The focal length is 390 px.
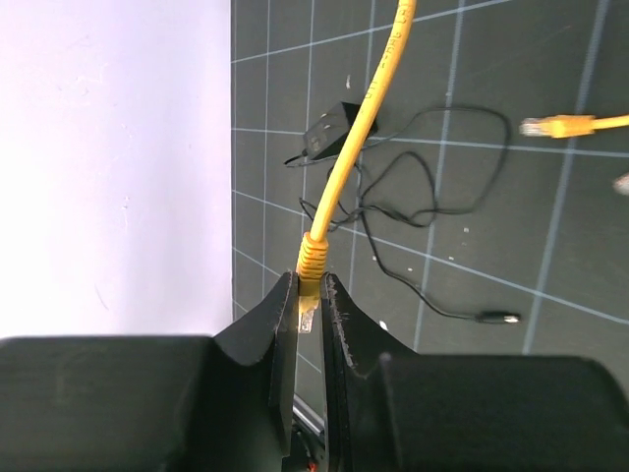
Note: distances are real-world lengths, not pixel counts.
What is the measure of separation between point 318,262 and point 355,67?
13.51 inches

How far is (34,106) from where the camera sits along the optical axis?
0.54 metres

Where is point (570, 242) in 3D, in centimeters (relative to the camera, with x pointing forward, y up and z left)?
(27.4, -0.5, -18.3)

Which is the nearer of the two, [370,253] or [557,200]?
[557,200]

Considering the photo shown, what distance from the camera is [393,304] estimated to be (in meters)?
0.42

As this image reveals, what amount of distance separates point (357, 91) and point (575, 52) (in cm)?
21.2

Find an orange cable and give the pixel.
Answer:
(360, 138)

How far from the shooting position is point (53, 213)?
577 millimetres

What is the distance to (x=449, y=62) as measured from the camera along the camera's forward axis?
1.082 feet

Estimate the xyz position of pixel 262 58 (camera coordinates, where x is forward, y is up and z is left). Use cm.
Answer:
(56.1, 25.9, 7.8)

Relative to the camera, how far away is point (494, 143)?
308 millimetres

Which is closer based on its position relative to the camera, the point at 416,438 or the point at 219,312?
the point at 416,438

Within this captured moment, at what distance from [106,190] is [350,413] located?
2.171ft

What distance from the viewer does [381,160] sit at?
405 mm

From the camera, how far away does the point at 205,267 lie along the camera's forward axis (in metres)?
0.75

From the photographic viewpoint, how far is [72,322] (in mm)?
626

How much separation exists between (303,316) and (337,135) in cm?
27.7
